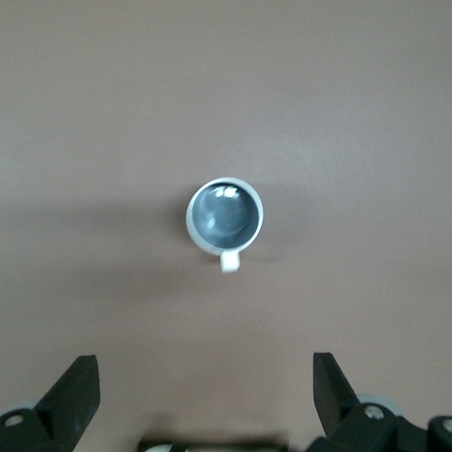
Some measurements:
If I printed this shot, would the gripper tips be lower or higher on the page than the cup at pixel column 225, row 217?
lower
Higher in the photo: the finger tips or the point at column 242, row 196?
the point at column 242, row 196
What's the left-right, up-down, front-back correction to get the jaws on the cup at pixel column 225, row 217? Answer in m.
0.008 metres right / 0.038 metres up / 0.303 metres forward
